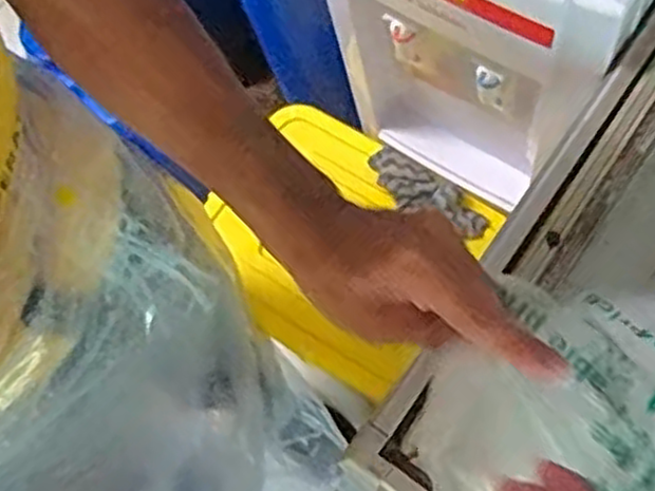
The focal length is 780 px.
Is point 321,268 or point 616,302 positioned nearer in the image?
point 321,268

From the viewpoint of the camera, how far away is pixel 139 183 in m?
0.612

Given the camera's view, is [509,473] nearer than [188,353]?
Yes

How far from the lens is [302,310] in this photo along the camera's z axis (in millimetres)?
1002

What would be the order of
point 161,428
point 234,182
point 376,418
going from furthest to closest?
point 161,428, point 376,418, point 234,182

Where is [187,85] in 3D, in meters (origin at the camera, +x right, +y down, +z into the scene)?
(-0.077, -0.090, 0.438)

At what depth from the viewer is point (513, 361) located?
0.363 m

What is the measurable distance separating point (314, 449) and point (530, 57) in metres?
0.858

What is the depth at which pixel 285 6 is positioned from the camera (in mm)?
926

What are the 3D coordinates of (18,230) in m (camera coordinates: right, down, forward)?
(-0.176, -0.009, 0.468)

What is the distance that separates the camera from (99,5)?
0.431m

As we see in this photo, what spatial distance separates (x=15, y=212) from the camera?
1.512 feet

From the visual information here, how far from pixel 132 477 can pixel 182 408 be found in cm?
11.0

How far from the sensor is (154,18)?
43.6cm

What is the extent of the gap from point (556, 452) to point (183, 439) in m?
0.675

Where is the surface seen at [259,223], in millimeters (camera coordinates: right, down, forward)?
(-36, -13, 431)

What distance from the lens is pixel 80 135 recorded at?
0.542 metres

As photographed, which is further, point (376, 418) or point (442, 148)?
point (442, 148)

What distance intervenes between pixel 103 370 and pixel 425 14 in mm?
399

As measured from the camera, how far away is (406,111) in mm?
1041

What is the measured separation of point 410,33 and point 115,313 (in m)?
0.376

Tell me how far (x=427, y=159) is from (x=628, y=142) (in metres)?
0.457

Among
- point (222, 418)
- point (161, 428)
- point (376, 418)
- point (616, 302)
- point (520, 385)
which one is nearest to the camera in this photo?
point (520, 385)
